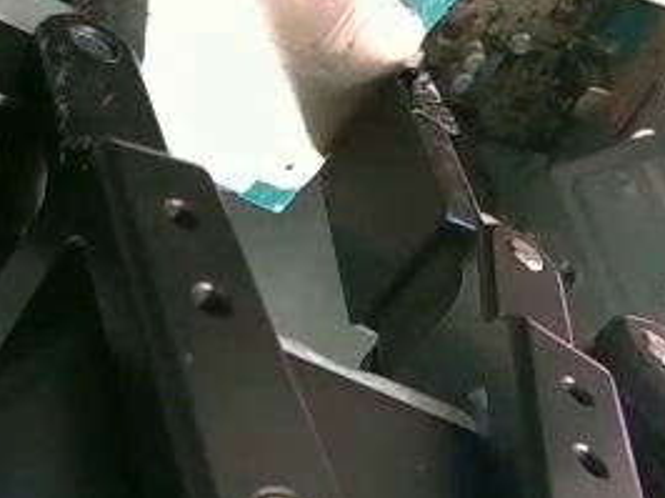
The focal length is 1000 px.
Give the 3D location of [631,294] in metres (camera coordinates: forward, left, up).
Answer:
(0.291, -0.081, -0.011)

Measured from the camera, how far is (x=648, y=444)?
0.11 meters

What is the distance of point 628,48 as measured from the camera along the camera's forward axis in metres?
0.35

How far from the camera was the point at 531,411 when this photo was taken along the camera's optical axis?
0.09 metres

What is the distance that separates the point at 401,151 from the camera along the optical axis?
138 mm

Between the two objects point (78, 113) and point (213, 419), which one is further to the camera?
point (78, 113)

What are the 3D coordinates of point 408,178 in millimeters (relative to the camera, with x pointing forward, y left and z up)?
(133, -10, 9)

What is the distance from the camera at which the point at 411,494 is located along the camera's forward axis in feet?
0.27

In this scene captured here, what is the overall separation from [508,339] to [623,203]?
22.0 centimetres

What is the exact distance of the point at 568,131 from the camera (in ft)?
1.20

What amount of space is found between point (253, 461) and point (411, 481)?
0.02 meters

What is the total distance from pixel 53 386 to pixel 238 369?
0.01 m

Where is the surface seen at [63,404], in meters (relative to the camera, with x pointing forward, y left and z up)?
(0.073, 0.020, -0.011)

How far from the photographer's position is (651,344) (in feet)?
0.39

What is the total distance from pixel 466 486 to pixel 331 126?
0.238 feet

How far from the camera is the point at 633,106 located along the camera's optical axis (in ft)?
1.12

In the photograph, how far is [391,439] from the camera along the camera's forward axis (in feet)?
0.28
